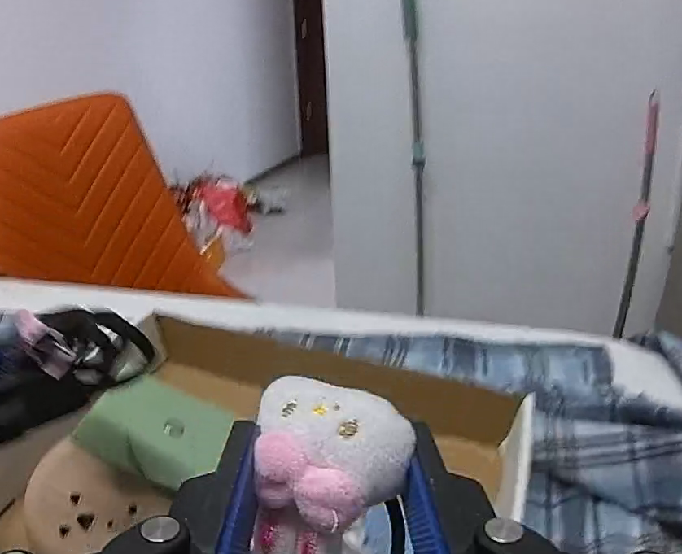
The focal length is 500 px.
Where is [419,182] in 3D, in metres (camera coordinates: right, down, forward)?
(0.205, -0.246, 1.279)

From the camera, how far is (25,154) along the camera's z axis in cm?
73.6

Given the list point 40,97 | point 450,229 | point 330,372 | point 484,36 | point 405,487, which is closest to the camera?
point 405,487

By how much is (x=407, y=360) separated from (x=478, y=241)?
40.79 inches

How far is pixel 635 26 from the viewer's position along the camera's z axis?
0.940 meters

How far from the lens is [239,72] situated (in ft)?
10.382

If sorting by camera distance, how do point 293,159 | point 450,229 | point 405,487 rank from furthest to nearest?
point 293,159
point 450,229
point 405,487

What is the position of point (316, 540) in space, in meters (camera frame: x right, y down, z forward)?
(-0.005, 0.059, 0.102)

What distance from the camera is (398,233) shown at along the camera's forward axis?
137.7cm

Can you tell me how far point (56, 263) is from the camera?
0.790 meters

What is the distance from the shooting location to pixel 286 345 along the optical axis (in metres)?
0.282

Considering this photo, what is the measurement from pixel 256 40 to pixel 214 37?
564 mm

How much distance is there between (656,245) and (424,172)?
659mm

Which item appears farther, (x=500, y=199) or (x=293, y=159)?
(x=293, y=159)

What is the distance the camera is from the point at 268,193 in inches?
131.26

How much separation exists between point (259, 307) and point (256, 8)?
11.446ft

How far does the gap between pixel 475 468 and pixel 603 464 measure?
0.067m

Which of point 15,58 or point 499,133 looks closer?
point 499,133

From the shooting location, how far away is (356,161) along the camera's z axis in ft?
4.354

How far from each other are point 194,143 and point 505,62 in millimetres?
2132

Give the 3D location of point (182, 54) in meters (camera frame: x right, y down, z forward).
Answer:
(-0.887, -1.284, 2.555)

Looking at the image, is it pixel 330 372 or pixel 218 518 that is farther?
pixel 330 372

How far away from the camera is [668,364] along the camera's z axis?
31.6 centimetres
